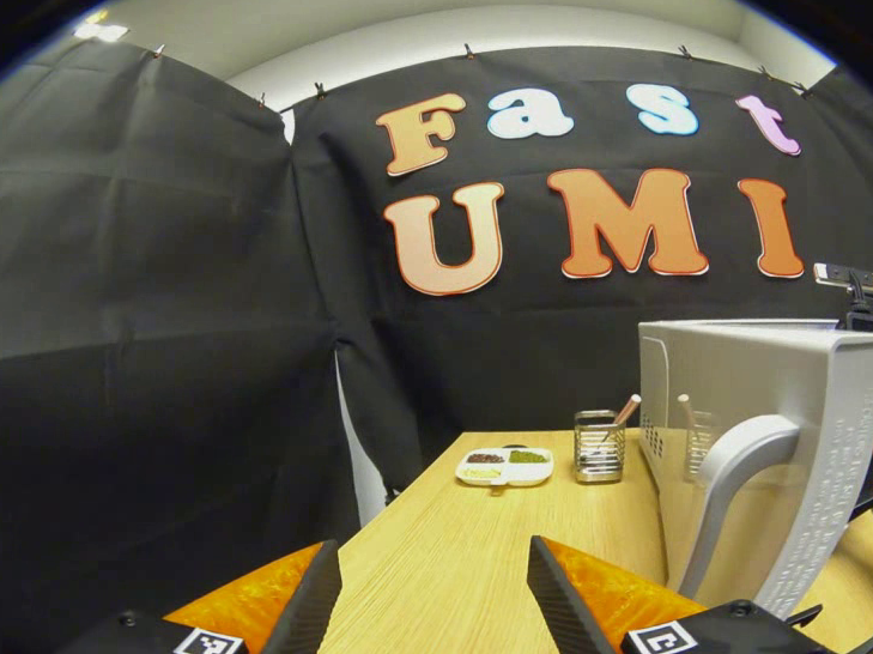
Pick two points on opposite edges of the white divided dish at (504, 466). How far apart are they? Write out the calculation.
True size: about 16.9 cm
Edges: (458, 465), (553, 465)
Size in the image = 553 - 458 = 95 px
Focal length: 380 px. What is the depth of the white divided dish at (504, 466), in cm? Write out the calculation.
Depth = focal length * true size / size in the image = 380 * 16.9 / 95 = 67.6 cm
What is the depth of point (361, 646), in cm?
24.3
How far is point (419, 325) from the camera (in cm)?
100.6
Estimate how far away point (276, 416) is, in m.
0.851
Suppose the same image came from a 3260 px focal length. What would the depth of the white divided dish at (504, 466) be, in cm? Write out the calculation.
Depth = focal length * true size / size in the image = 3260 * 16.9 / 95 = 579.9 cm
